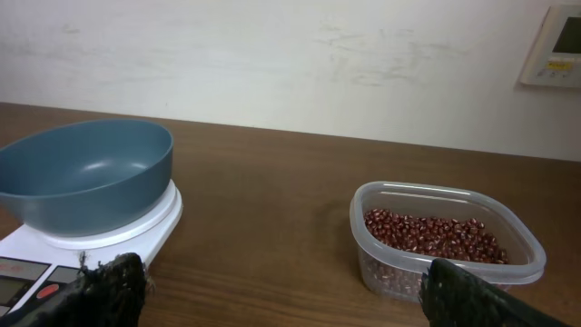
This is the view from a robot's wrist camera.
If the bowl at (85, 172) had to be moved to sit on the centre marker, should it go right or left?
right
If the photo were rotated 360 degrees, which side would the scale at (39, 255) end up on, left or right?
left
